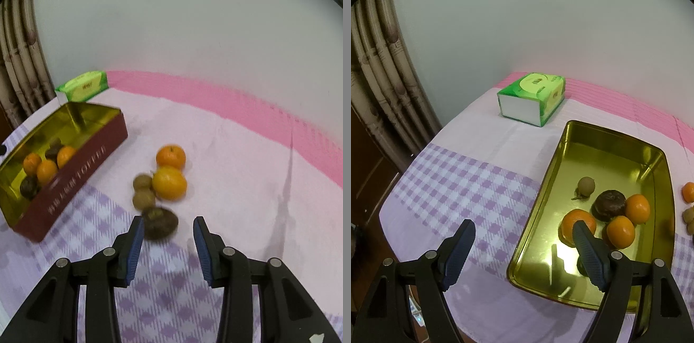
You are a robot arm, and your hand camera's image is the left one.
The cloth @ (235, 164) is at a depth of 224 mm.
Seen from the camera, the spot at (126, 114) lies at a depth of 311 mm.
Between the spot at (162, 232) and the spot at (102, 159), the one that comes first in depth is the spot at (162, 232).
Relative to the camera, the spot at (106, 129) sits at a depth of 211 mm.
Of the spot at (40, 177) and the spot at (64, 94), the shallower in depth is the spot at (40, 177).
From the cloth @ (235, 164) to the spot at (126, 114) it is 229 mm.
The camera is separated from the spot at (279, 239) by 151 mm.
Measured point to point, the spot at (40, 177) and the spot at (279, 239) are 336 mm apart.
